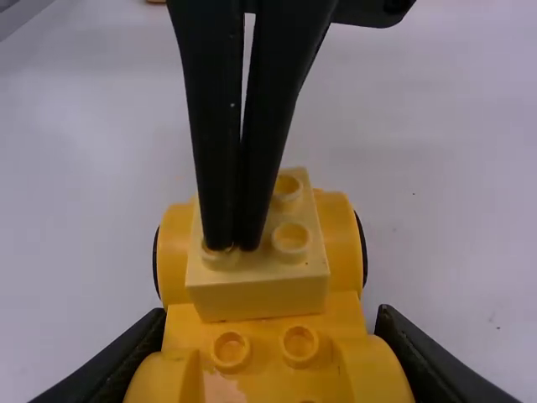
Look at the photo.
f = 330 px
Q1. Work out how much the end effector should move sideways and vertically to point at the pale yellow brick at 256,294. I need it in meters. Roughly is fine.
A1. left 0.00 metres; up 0.02 metres

